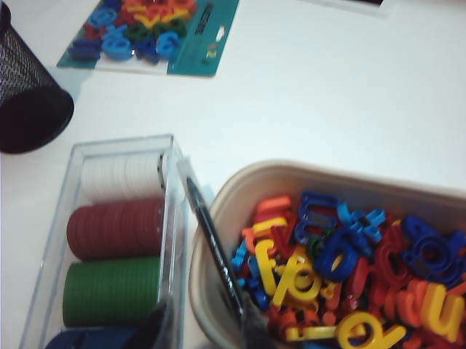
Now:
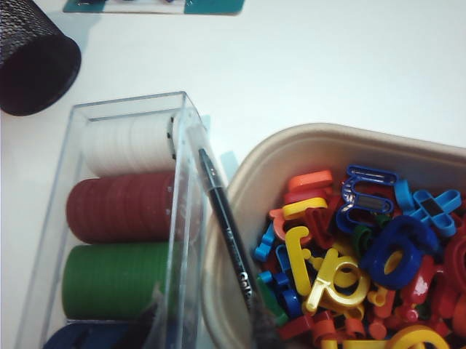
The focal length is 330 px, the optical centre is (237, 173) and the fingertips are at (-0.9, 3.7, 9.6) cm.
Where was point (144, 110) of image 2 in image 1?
[137, 149]
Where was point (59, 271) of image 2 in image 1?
[56, 287]
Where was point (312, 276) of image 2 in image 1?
[276, 280]
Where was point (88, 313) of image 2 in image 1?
[86, 319]
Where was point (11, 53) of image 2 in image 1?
[10, 95]
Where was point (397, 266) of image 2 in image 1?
[339, 264]
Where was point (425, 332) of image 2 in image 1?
[364, 315]
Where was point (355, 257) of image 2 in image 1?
[309, 262]
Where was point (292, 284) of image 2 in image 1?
[261, 287]
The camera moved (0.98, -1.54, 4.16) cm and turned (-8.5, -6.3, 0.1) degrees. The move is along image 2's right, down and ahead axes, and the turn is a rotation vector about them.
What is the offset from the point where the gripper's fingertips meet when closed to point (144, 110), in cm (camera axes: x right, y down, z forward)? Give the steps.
Same point in image 1: (137, 149)
Lens distortion: small
Corrected for the turn = (137, 149) rotated by (8.5, 6.3, -0.1) degrees = (174, 100)
Parallax in x = 174 - 144 = 30 px
Pixels from centre = 174 - 237 = -63 px
Depth = (focal length * move right - pixels from centre * move ahead) / parallax = (330 * 0.98 - (-63) * 4.16) / 30 = (323.4 - (-262.08)) / 30 = 585.48 / 30 = 19.5 cm
Right of the camera = (x - centre x) * depth / focal length = (144 - 237) * 19.5 / 330 = -5.5 cm
Down from the camera = (y - centre y) * depth / focal length = (110 - 173) * 19.5 / 330 = -3.7 cm
Offset = (right, down, depth) - fingertips = (-5.5, -3.7, 19.5) - (-0.9, 3.7, 9.6) = (-4.6, -7.4, 9.9) cm
Would closing now pinch that exact spot? no
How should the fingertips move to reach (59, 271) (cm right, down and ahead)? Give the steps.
Same point in image 1: (56, 287)
Lens distortion: small
Corrected for the turn = (56, 287) rotated by (8.5, 6.3, -0.1) degrees = (107, 230)
Parallax in x = 107 - 59 = 48 px
Pixels from centre = 107 - 237 = -130 px
Depth = (focal length * move right - pixels from centre * move ahead) / parallax = (330 * 0.98 - (-130) * 4.16) / 48 = (323.4 - (-540.8)) / 48 = 864.2 / 48 = 18.0 cm
Right of the camera = (x - centre x) * depth / focal length = (59 - 237) * 18.0 / 330 = -9.7 cm
Down from the camera = (y - centre y) * depth / focal length = (271 - 173) * 18.0 / 330 = 5.3 cm
Offset = (right, down, depth) - fingertips = (-9.7, 5.3, 18.0) - (-0.9, 3.7, 9.6) = (-8.8, 1.6, 8.4) cm
Would closing now pinch that exact spot? no
